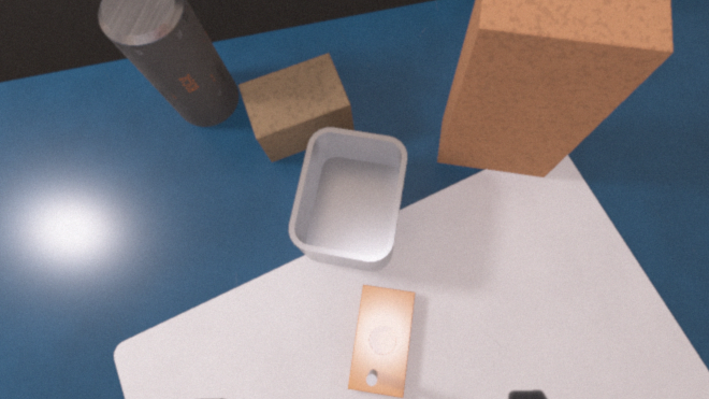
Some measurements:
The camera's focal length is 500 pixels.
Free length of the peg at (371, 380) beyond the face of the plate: 1.8 in
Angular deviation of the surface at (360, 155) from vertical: 1°
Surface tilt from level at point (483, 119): 90°
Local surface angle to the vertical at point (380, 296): 90°
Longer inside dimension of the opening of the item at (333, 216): 3.2 in
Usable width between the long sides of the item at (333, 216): 2.5 in
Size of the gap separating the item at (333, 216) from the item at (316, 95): 0.5 in
